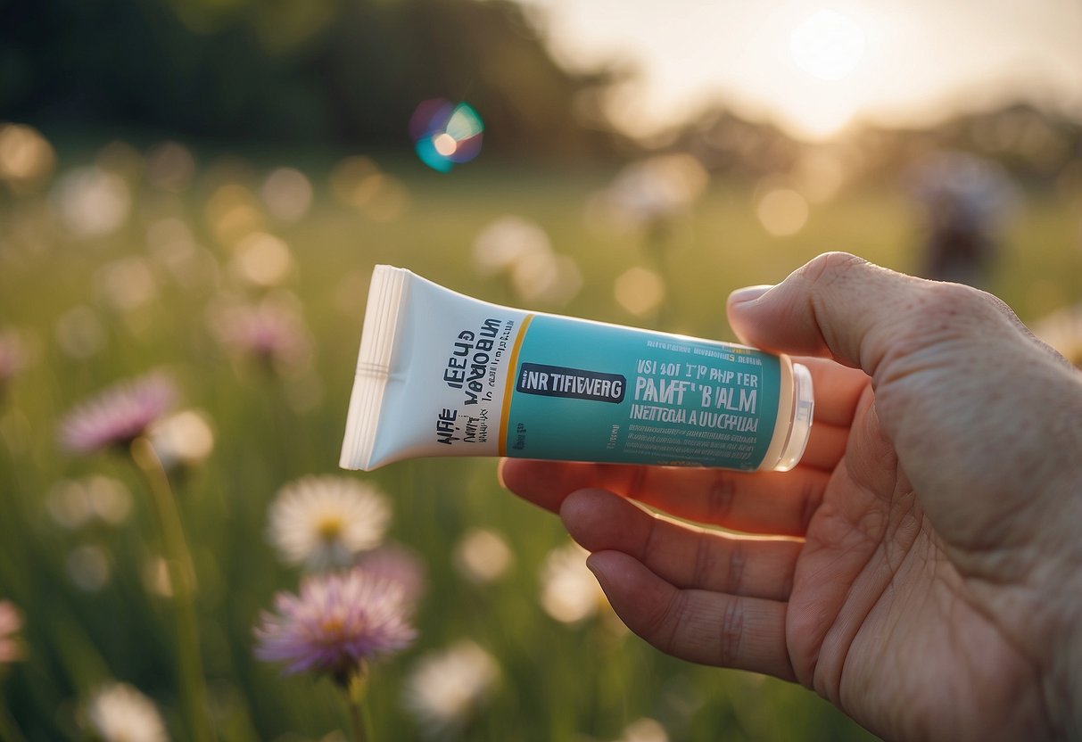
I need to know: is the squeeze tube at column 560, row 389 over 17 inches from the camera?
no
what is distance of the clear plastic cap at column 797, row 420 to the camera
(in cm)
I'd estimate 23.6 centimeters.
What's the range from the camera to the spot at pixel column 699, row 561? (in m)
Around 0.260 meters.
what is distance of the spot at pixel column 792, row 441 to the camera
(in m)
Its depth is about 0.235 meters.
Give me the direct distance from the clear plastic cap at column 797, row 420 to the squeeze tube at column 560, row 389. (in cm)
5.7 centimeters or so.
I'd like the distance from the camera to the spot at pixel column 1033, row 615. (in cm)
About 20.3 centimeters.
